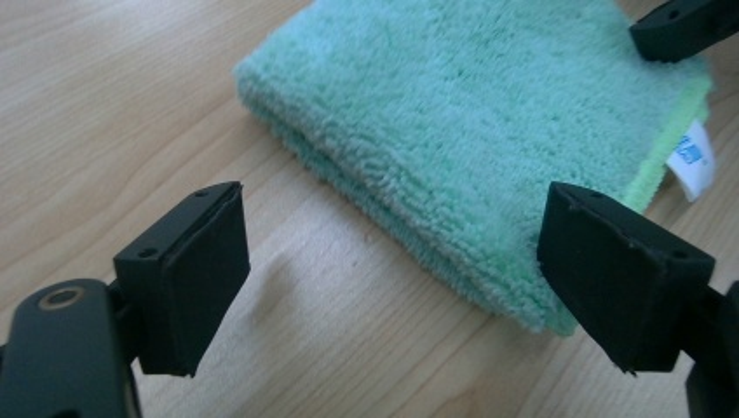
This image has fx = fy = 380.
* **distance from camera to the cloth seen at (487, 122) (mm):** 115
* **farther from camera (the surface at (230, 25) vs the surface at (311, 314)):** surface at (230, 25)
* **the surface at (549, 121) depth estimate (mm):** 118
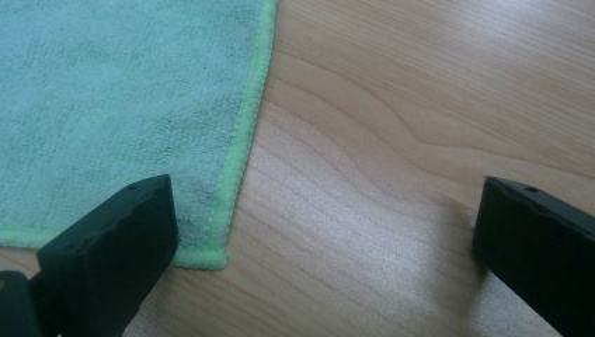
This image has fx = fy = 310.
* **distance from camera to the surface at (567, 173) (mm):** 109
* **the hem seen at (246, 132) depth estimate (mm):** 113
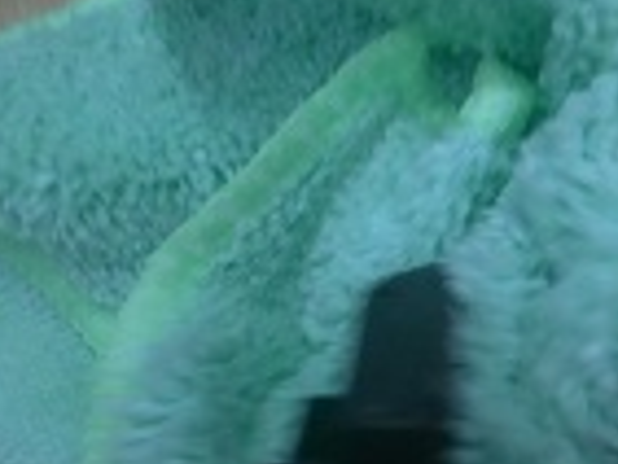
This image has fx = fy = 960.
* **distance from camera to the surface at (89, 238) (mm):** 164
* **the surface at (177, 45) depth estimate (mm):** 181
